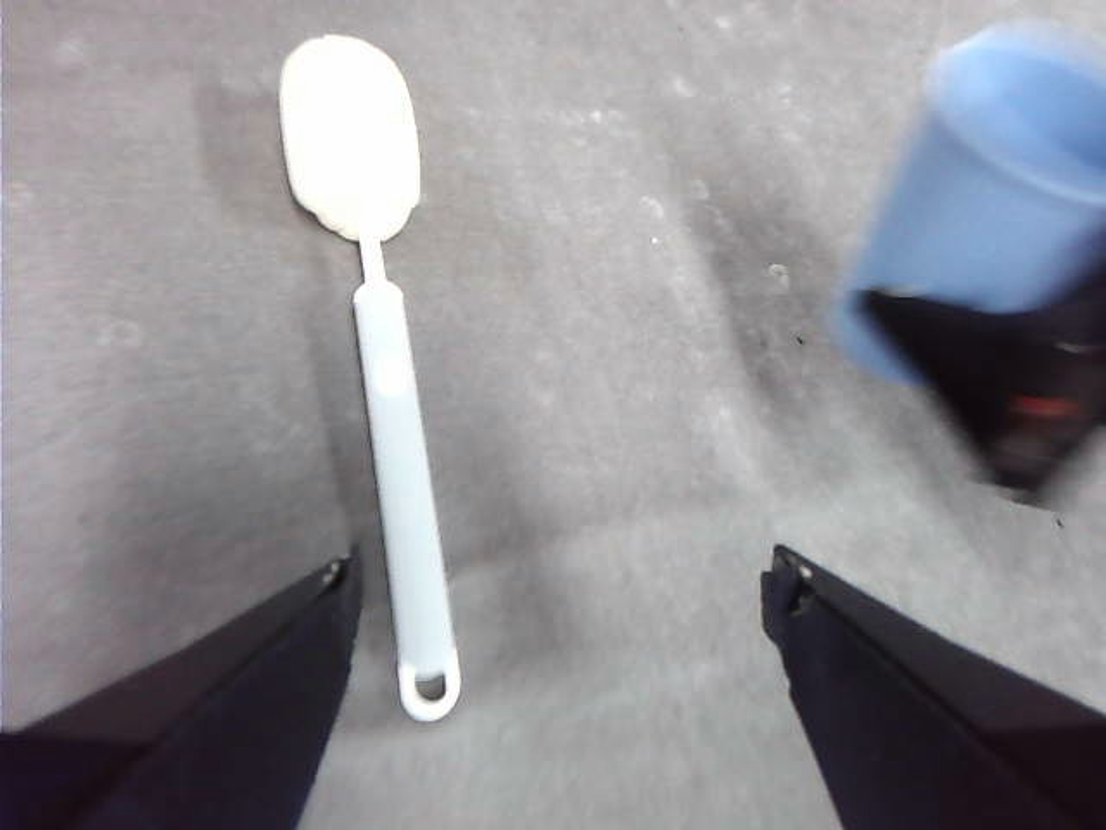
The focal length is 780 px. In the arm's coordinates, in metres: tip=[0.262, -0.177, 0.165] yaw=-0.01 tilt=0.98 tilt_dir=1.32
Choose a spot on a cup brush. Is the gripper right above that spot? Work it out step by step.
Cup brush: pixel (389, 415)
Where the gripper would land: (408, 749)
Gap right in the image: about -0.023 m
Gap up in the image: about 0.109 m
Image right, in the arm's axes = (cos(yaw), sin(yaw)) = (cos(-0.01), sin(-0.01)) = (1.000, -0.010)
Image up, in the arm's axes = (-sin(yaw), cos(yaw)) = (0.010, 1.000)
Move = gap right * image right + gap up * image up = -0.023 * (1.000, -0.010) + 0.109 * (0.010, 1.000) = (-0.022, 0.109) m
Target = tip + move = (0.262, -0.177) + (-0.022, 0.109) = (0.240, -0.068) m
Length of the move = sqrt((-0.022)^2 + 0.109^2) = 0.111 m
Lined up (within 0.02 m)? 0.111 >= 0.02, so no
